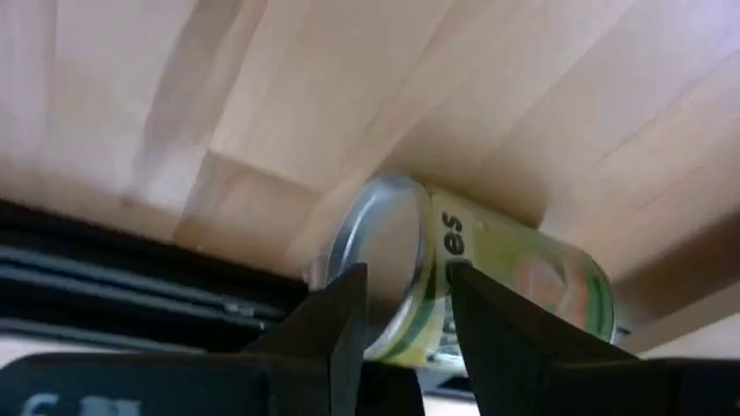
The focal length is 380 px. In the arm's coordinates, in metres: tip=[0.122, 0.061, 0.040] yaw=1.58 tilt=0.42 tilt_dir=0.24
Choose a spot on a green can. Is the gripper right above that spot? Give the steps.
Green can: at (412, 227)
Spot straight below the gripper: (407, 274)
Error right in the picture ~ 0.005 m
Error up in the picture ~ -0.002 m
Picture right, in the arm's axes = (cos(yaw), sin(yaw)) = (cos(1.58), sin(1.58)) = (-0.009, 1.000)
Picture up, in the arm's axes = (-sin(yaw), cos(yaw)) = (-1.000, -0.009)
Move = error right * picture right + error up * picture up = 0.005 * (-0.009, 1.000) + (-0.002) * (-1.000, -0.009) = (0.002, 0.005) m
Target = tip + move = (0.122, 0.061) + (0.002, 0.005) = (0.124, 0.066) m
Distance to move = sqrt(0.002**2 + 0.005**2) = 0.005 m
Lined up (within 0.02 m)? 0.005 < 0.02, so yes
